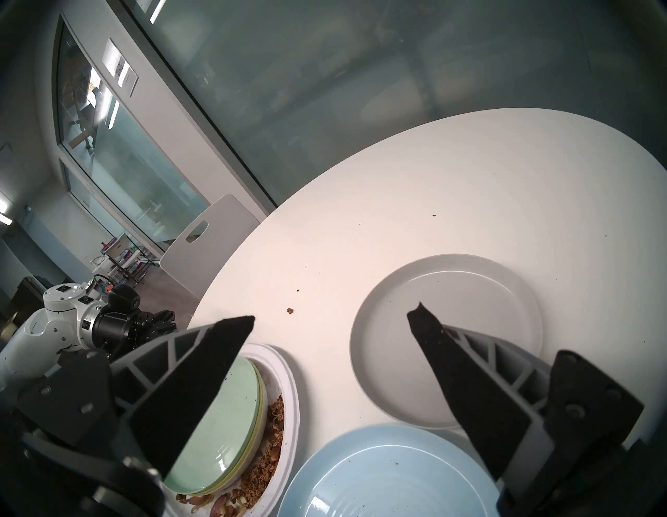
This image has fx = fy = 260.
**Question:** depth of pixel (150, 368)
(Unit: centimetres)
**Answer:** 6.7 centimetres.

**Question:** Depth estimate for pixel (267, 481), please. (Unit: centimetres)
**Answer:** 20.9 centimetres.

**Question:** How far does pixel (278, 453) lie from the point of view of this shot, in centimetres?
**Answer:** 22.2 centimetres.

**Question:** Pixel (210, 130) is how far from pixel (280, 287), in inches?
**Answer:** 41.3 inches.

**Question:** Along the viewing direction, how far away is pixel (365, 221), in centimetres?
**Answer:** 46.7 centimetres.

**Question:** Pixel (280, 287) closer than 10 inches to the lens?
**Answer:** No.

